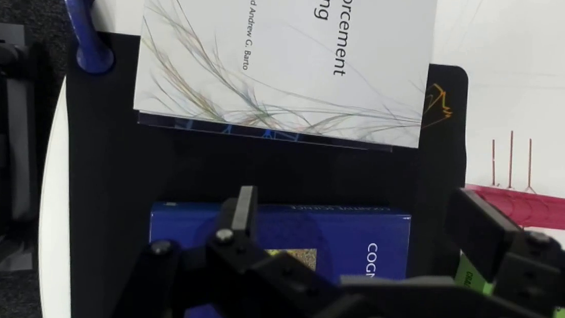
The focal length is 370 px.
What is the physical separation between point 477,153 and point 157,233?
378mm

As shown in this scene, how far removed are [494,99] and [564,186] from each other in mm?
168

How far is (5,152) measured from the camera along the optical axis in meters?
0.88

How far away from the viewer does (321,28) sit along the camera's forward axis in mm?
290

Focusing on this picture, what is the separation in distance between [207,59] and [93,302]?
24.2 centimetres

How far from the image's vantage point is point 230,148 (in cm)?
36.1

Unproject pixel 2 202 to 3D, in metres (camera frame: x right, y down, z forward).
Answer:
(-0.643, 0.100, 0.862)

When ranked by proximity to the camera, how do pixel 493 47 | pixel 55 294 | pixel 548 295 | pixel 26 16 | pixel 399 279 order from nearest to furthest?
pixel 548 295 < pixel 55 294 < pixel 399 279 < pixel 493 47 < pixel 26 16

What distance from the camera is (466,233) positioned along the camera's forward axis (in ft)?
0.48

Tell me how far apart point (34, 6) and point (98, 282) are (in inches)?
37.55

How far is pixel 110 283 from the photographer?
0.34 m

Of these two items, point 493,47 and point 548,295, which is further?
point 493,47

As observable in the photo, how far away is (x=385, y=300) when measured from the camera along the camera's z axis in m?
0.09

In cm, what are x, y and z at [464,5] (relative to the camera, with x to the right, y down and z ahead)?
(21.4, -18.1, 43.4)

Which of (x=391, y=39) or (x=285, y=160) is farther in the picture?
(x=285, y=160)

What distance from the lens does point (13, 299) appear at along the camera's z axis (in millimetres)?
927

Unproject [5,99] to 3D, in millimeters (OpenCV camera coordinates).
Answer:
(-654, -140, 888)

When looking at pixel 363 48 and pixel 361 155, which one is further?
pixel 361 155

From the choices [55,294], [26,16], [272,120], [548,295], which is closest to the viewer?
[548,295]

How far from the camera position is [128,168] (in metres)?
0.34

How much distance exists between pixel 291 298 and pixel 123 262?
305mm

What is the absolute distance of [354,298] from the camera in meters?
0.08

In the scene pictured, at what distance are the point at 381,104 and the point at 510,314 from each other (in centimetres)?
24.8
